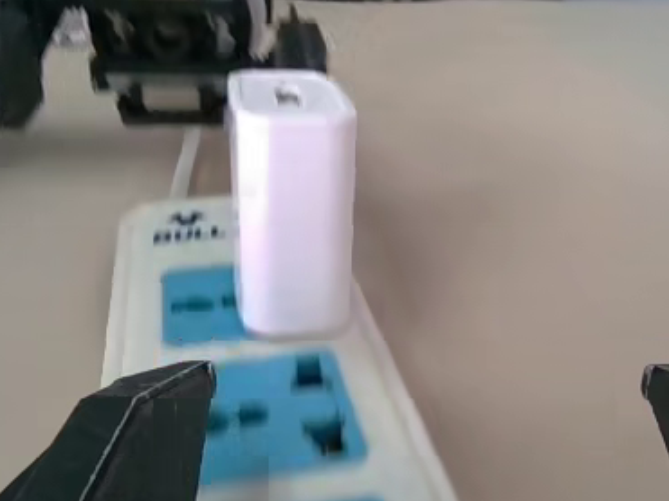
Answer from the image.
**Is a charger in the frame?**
Yep

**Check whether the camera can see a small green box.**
Nope

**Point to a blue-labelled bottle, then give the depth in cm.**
No blue-labelled bottle visible

